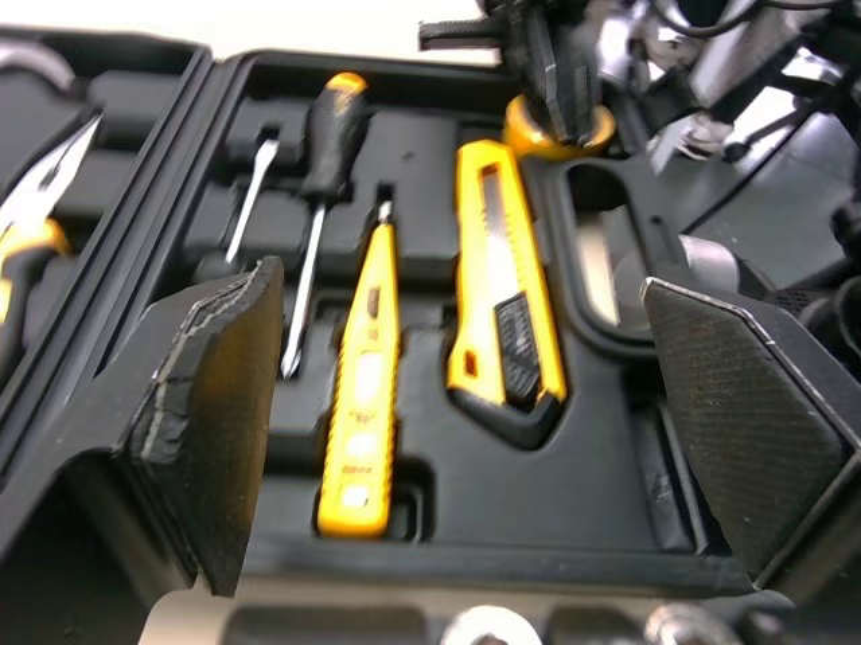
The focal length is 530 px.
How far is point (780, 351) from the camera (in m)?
0.07
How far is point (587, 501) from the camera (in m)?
0.13
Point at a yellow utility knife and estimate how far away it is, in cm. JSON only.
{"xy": [506, 375], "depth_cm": 15.5}
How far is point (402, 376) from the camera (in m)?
0.16
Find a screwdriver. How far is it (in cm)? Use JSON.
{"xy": [357, 473], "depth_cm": 13.5}
